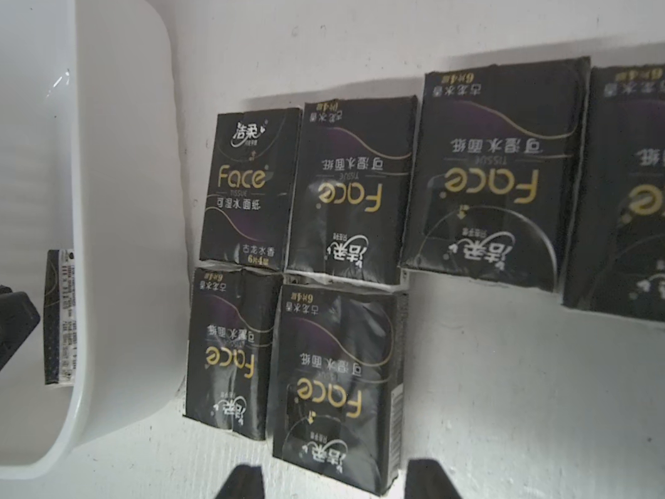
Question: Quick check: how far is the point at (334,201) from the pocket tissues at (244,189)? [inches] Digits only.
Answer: 1.6

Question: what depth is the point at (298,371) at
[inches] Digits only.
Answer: 6.0

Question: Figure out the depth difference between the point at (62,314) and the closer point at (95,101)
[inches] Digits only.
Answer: 1.3

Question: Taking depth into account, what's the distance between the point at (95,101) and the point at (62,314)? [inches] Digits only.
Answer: 3.8

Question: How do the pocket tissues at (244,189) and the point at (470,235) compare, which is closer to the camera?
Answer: point at (470,235)

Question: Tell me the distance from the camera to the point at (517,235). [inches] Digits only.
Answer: 4.8

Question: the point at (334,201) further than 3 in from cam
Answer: Yes.

